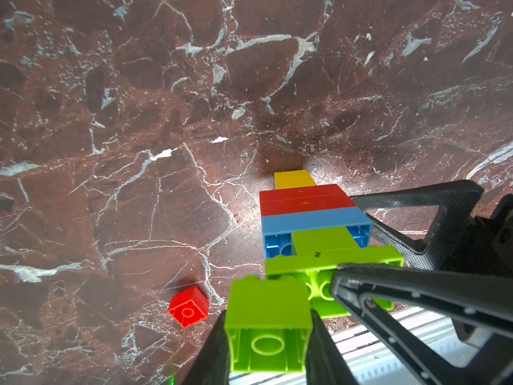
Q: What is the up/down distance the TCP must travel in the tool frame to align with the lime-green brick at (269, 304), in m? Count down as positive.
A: -0.015
